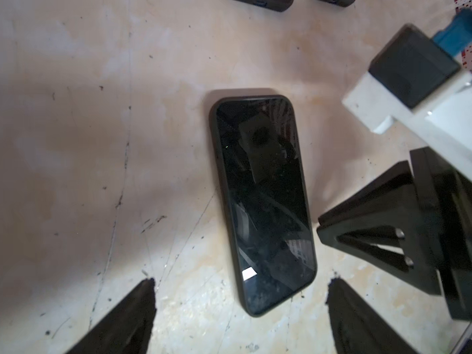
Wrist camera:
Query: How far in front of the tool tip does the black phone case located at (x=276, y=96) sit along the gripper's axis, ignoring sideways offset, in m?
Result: 0.125 m.
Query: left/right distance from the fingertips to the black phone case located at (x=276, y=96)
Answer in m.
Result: Right: 0.031 m.
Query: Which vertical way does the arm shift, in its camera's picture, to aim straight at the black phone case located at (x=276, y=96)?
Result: Up.
